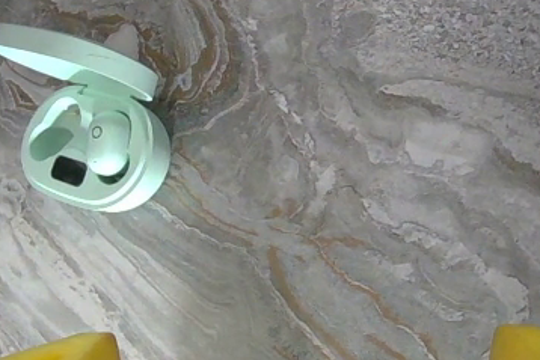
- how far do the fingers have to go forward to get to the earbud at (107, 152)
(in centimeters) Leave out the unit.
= 10.1
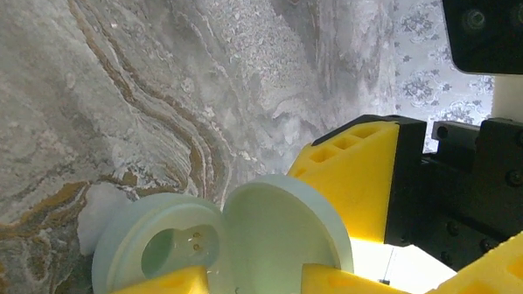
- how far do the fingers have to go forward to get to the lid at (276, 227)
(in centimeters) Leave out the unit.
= 1.1
